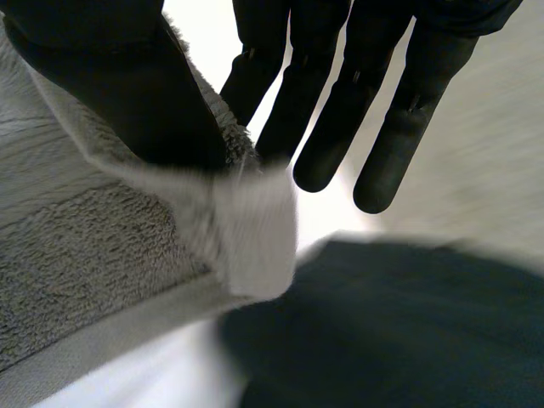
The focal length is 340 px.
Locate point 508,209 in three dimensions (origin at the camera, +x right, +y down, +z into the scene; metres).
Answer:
(0.370, 0.013, 0.512)

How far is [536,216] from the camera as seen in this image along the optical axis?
0.490m

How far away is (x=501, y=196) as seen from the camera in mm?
515

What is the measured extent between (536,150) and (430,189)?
154 millimetres

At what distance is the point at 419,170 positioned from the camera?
57.8cm

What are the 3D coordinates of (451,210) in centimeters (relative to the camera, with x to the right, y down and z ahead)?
(30.9, 1.5, 56.3)

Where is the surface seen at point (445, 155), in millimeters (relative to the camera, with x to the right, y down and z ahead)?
(291, -75, 549)

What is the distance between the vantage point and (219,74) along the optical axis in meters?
0.521

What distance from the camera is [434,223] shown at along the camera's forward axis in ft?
1.918

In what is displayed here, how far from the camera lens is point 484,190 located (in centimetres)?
52.8

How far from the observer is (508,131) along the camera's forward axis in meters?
0.488

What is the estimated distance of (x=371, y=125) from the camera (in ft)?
2.027

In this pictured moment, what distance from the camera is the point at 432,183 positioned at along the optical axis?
0.571 meters
